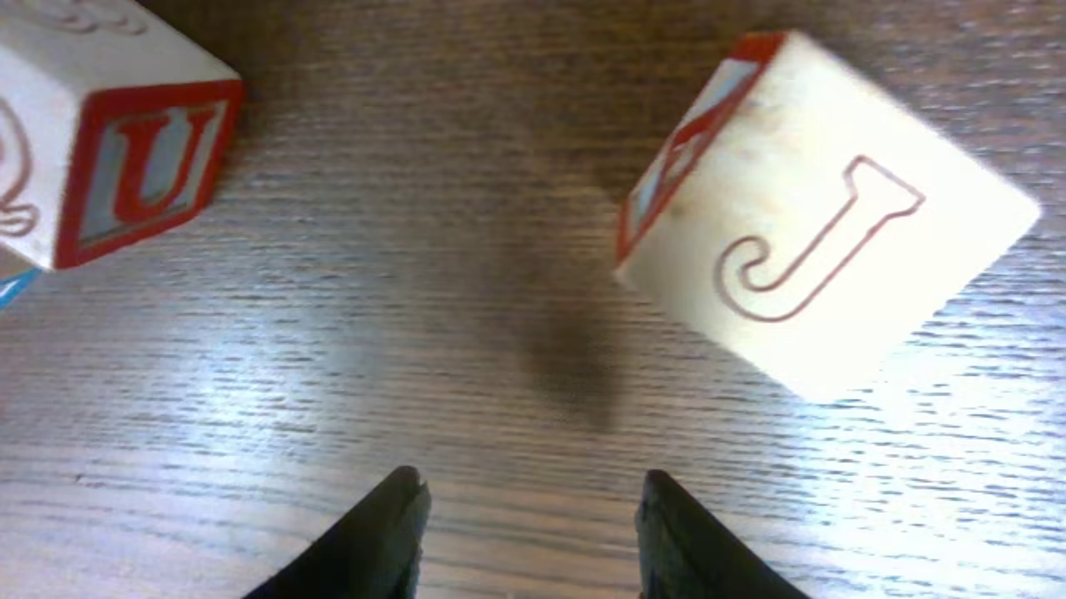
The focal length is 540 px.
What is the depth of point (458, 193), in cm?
9.2
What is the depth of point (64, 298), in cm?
11.8
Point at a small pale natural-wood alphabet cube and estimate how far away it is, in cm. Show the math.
Pixel: (816, 218)
Edge pixels: (730, 348), (903, 108)
Size in the image = √((903 − 730)² + (348 − 108)²) = 296 px
Physical size ≈ 2.8 cm
Distance = focal length × physical size ÷ size in the image = 540 × 2.8 ÷ 296 = 5.1 cm
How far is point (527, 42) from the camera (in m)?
0.080
